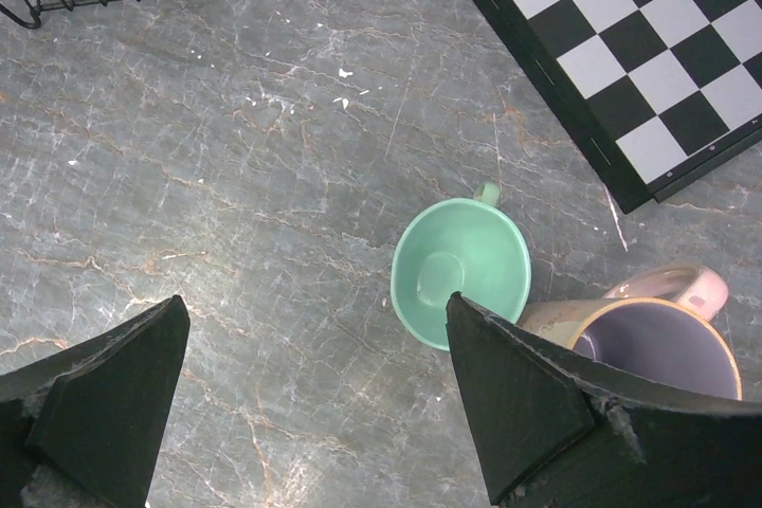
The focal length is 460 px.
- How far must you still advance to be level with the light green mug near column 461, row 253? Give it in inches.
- about 5.1 in
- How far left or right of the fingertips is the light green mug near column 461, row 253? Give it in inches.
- right: 4.1 in
